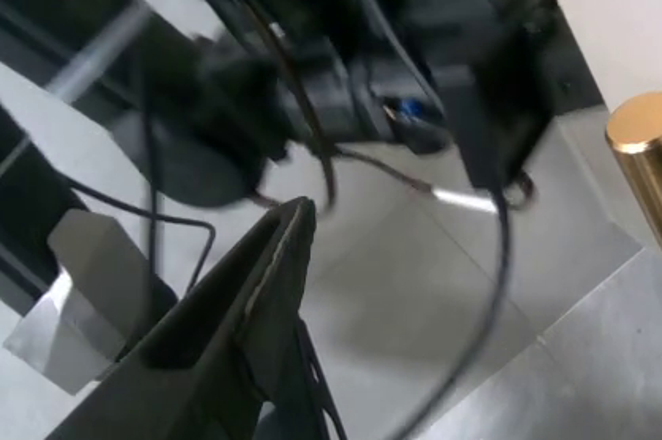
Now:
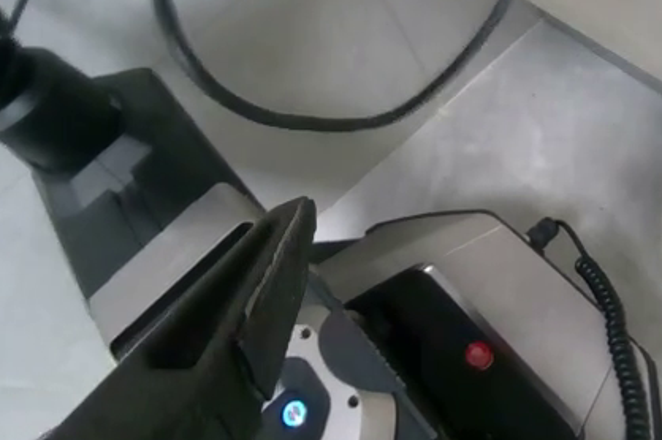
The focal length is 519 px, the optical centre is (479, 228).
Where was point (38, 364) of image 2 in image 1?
out of view
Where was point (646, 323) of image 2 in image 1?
out of view
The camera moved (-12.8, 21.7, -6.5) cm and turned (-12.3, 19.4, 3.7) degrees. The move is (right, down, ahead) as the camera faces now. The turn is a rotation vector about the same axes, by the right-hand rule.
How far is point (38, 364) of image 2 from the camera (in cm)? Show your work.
Match in image 1: out of view, so can't triangulate
Estimated depth ≈ 70.4 cm
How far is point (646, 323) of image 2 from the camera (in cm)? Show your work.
Match in image 1: out of view, so can't triangulate
Estimated depth ≈ 76.0 cm
